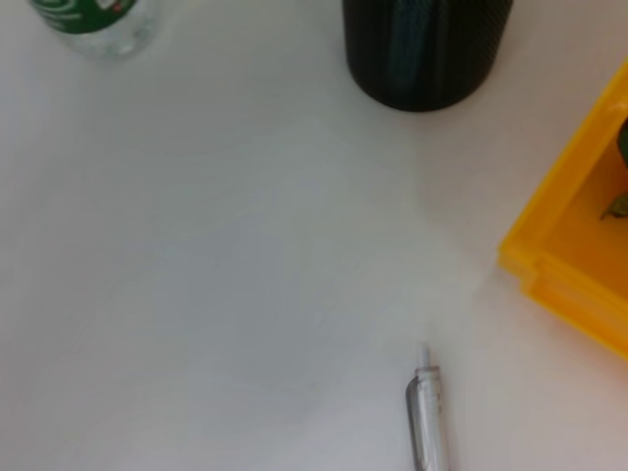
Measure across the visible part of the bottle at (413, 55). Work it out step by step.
Physical size ≈ 7.4 cm
Opposite edges: (346, 55), (496, 55)
Apparent size = 496 − 346 = 150 px
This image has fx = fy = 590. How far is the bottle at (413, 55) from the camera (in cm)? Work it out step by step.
Distance from the camera = focal length × physical size / apparent size = 590 × 7.4 / 150 = 29.1 cm
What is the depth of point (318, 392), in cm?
27.2
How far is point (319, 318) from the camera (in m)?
0.28
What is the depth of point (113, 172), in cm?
31.9
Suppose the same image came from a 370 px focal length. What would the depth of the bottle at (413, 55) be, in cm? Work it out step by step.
Distance from the camera = focal length × physical size / apparent size = 370 × 7.4 / 150 = 18.3 cm
